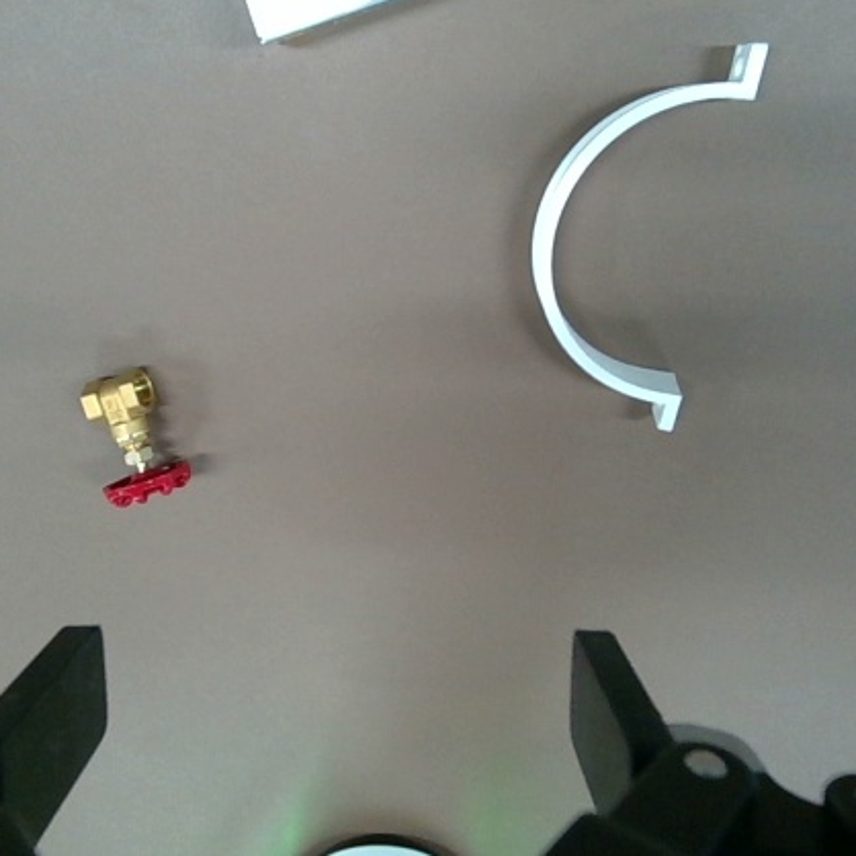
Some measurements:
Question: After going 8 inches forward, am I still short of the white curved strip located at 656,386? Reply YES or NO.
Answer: YES

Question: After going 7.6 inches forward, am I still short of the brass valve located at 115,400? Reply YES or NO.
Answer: YES

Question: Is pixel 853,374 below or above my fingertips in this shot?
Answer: above

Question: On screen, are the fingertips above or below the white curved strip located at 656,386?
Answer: below

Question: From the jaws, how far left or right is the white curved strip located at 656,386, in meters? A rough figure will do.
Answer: right by 0.16 meters

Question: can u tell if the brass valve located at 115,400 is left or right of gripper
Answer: left

